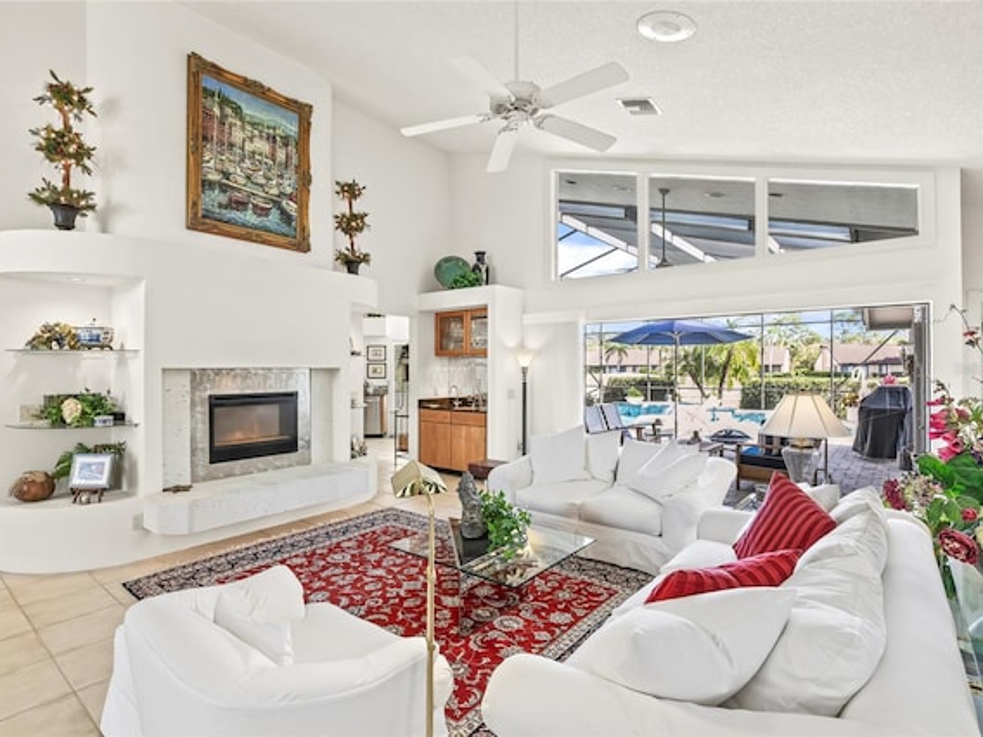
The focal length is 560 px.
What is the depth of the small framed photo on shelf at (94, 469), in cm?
406.2
